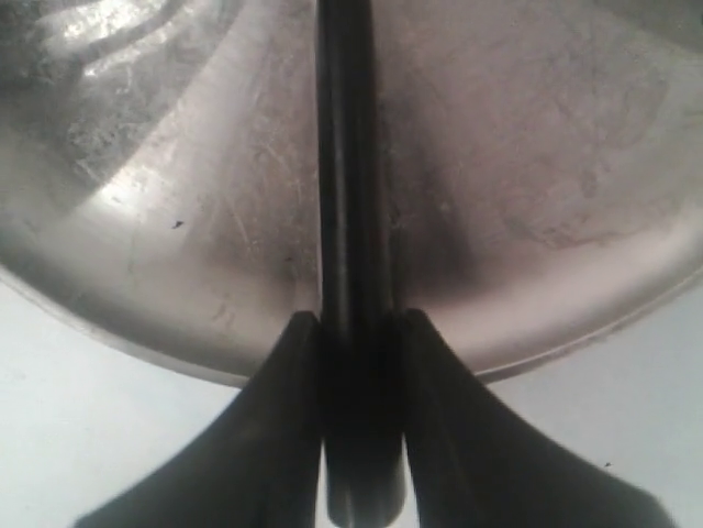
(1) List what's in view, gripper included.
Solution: A dark gripper, a long black rod-like object and a scuffed round metal dish or pan on a pale surface.
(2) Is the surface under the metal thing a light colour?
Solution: Yes, it's whitish
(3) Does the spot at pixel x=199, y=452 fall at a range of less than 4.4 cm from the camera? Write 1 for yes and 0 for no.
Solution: 0
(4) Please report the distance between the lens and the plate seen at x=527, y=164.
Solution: 14.0 cm
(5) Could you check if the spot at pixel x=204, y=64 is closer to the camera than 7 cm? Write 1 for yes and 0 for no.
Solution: 0
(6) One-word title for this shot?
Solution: Grasp
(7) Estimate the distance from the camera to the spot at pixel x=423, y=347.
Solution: 10.2 cm
